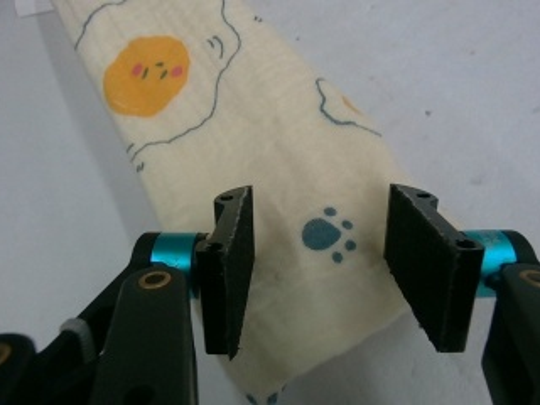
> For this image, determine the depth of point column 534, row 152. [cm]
about 12.1 centimeters
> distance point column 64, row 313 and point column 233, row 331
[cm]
about 8.3 centimeters
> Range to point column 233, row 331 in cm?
about 7.4 centimeters
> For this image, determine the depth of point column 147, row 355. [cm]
about 5.1 centimeters
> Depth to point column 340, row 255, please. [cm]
about 9.7 centimeters
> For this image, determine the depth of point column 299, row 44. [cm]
about 16.3 centimeters
